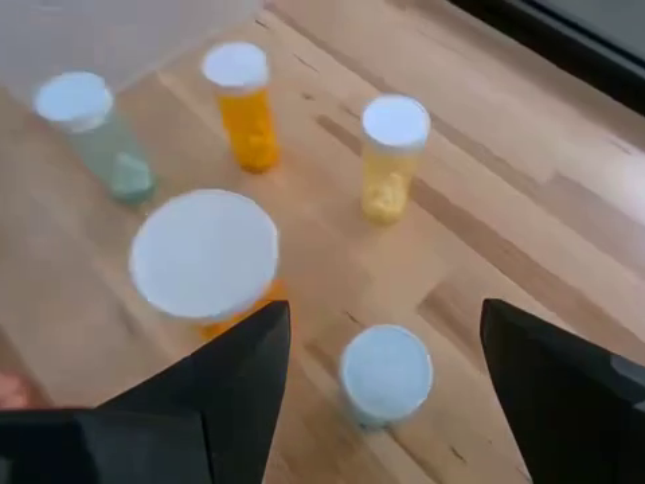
Depth to the large white cap at 204,256, please. (in inches) Return JSON.

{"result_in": 5.3}

From the camera's viewpoint, is the surface at 288,186 closer in than the surface at 505,309? Return JSON.

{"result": false}

What's the camera's distance to the surface at 356,69 in inches? Return JSON.

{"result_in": 9.8}

